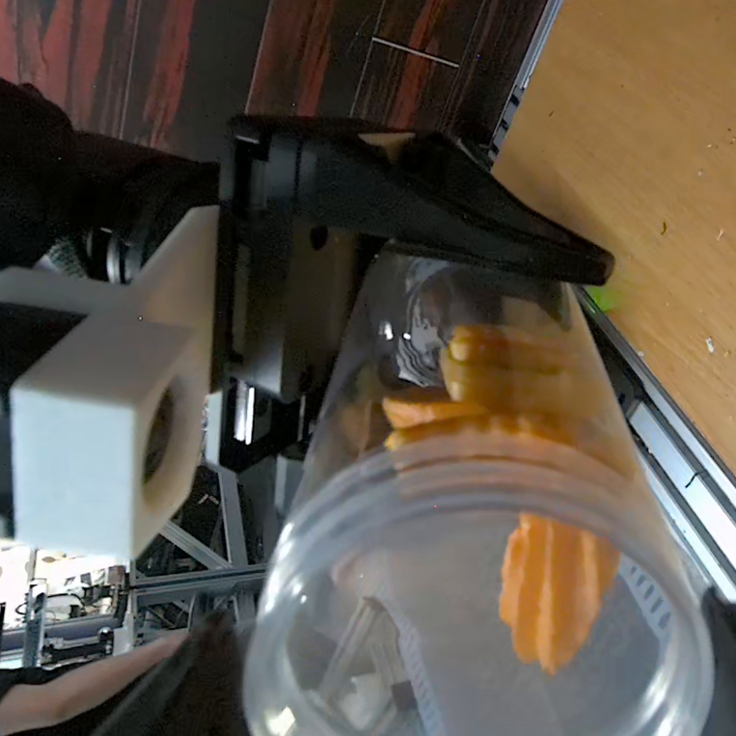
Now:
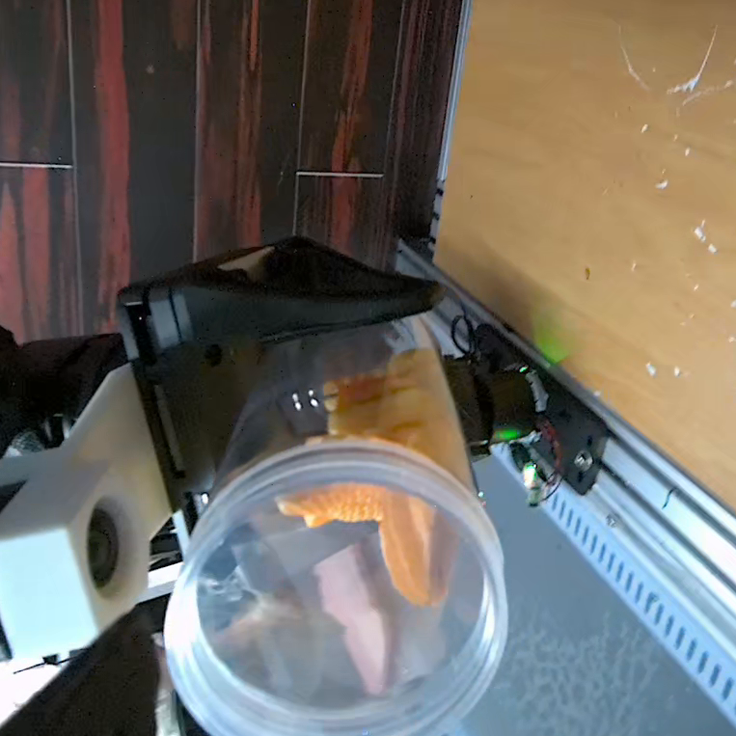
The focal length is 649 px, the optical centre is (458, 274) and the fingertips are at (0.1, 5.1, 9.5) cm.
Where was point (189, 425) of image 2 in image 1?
[268, 307]
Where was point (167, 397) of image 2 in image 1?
[250, 264]
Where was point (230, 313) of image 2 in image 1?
[358, 196]
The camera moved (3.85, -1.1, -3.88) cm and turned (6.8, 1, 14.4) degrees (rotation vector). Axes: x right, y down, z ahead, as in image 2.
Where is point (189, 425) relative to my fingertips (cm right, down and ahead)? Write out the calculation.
Match in image 1: (268, 307)
Lens distortion: small
Corrected for the turn = (268, 307) rotated by (-6.8, -1, -14.4) degrees = (277, 434)
Parallax in x = 277 - 189 = 88 px
Pixels from centre = 277 - 458 = -181 px
Depth = (focal length × move right - pixels from centre × move ahead) / parallax = (649 × 3.85 - (-181) × (-3.88)) / 88 = (2498.65 - 702.28) / 88 = 1796.37 / 88 = 20.4 cm
Right of the camera ≈ -8.5 cm
Down from the camera ≈ 4.5 cm
From the fingertips = (right, down, depth) - fingertips = (-8.5, 4.5, 20.4) - (0.1, 5.1, 9.5) = (-8.6, -0.6, 10.9) cm
If I closed now, would that point be between the fingertips? no
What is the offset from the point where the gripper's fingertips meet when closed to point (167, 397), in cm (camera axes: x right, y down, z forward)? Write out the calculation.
Match in image 1: (250, 264)
Lens distortion: small
Corrected for the turn = (250, 264) rotated by (-6.8, -1, -14.4) degrees = (249, 395)
Parallax in x = 249 - 167 = 82 px
Pixels from centre = 249 - 458 = -209 px
Depth = (focal length × move right - pixels from centre × move ahead) / parallax = (649 × 3.85 - (-209) × (-3.88)) / 82 = (2498.65 - 810.92) / 82 = 1687.73 / 82 = 20.6 cm
Right of the camera ≈ -9.3 cm
Down from the camera ≈ 3.7 cm
From the fingertips = (right, down, depth) - fingertips = (-9.3, 3.7, 20.6) - (0.1, 5.1, 9.5) = (-9.4, -1.4, 11.1) cm
If I closed now, would that point be between the fingertips? no
